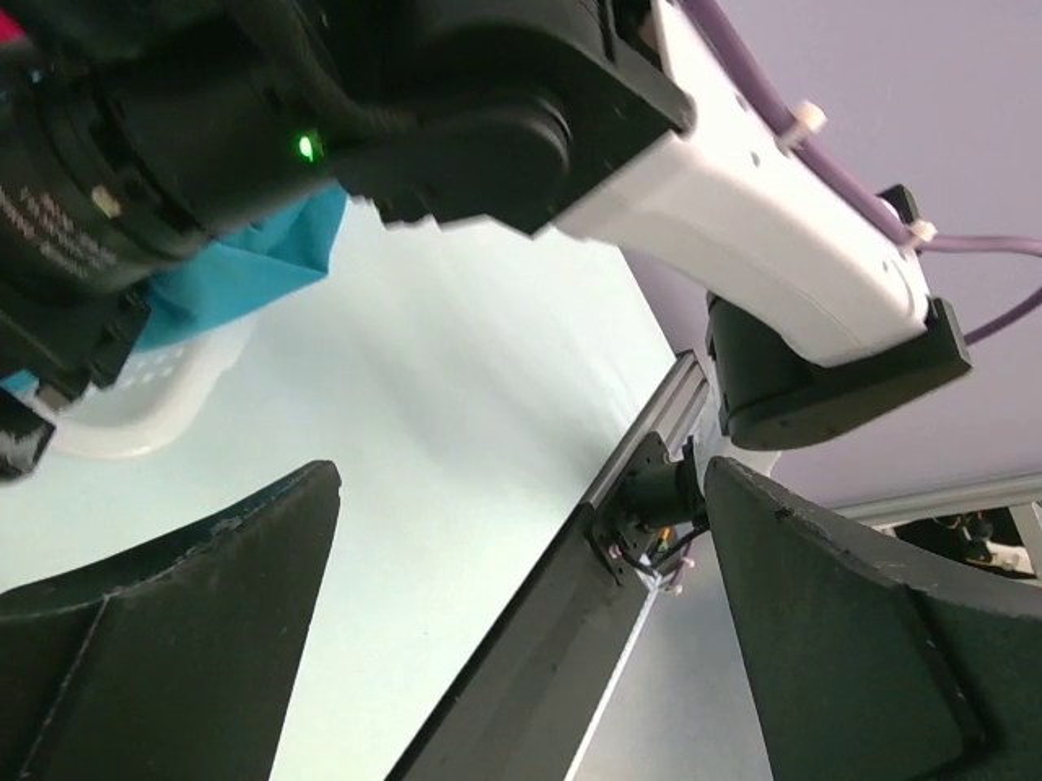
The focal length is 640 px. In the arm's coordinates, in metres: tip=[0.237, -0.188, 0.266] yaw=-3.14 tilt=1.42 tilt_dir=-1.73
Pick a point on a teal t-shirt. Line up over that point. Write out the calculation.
Teal t-shirt: pixel (245, 269)
Going straight down, the gripper lands at: (135, 599)
Gap right in the picture ≈ -0.031 m (measured in the arm's xy plane; from this camera angle, the point appears right of the landing spot)
Gap up in the picture ≈ 0.110 m
Picture right, in the arm's axes = (cos(yaw), sin(yaw)) = (cos(-3.14), sin(-3.14)) = (-1.000, -0.002)
Picture up, in the arm's axes = (-sin(yaw), cos(yaw)) = (0.002, -1.000)
Move = gap right · picture right + gap up · picture up = -0.031 · (-1.000, -0.002) + 0.110 · (0.002, -1.000) = (0.031, -0.110) m
Target = tip + move = (0.237, -0.188) + (0.031, -0.110) = (0.268, -0.298) m
Distance to move = √(0.031² + (-0.110)²) = 0.114 m
Already lined up (within 0.02 m)? 0.114 ≥ 0.02, so no
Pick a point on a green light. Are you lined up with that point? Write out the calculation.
Green light: pixel (305, 148)
Going straight down, the gripper lands at: (135, 599)
Gap right in the picture ≈ -0.054 m (measured in the arm's xy plane; from this camera angle, the point appears right of the landing spot)
Gap up in the picture ≈ 0.084 m
Picture right, in the arm's axes = (cos(yaw), sin(yaw)) = (cos(-3.14), sin(-3.14)) = (-1.000, -0.002)
Picture up, in the arm's axes = (-sin(yaw), cos(yaw)) = (0.002, -1.000)
Move = gap right · picture right + gap up · picture up = -0.054 · (-1.000, -0.002) + 0.084 · (0.002, -1.000) = (0.054, -0.084) m
Target = tip + move = (0.237, -0.188) + (0.054, -0.084) = (0.291, -0.272) m
Distance to move = √(0.054² + (-0.084)²) = 0.100 m
Lined up (within 0.02 m)? 0.100 ≥ 0.02, so no
